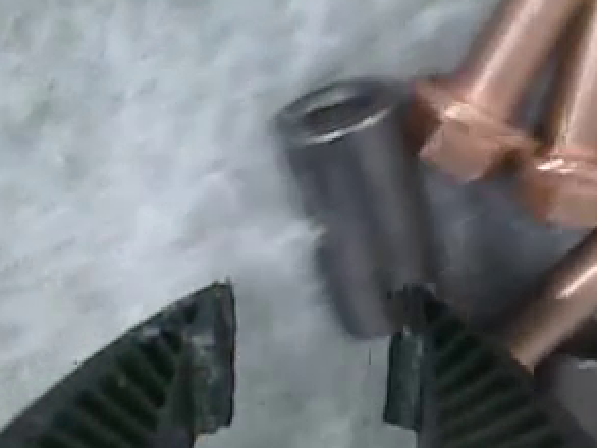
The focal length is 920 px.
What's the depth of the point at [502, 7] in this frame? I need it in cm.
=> 12.9
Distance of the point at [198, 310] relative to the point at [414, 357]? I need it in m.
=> 0.029
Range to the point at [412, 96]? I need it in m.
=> 0.133
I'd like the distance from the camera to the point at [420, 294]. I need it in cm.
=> 13.4
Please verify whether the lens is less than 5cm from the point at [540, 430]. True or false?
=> false
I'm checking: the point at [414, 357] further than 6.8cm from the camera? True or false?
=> true
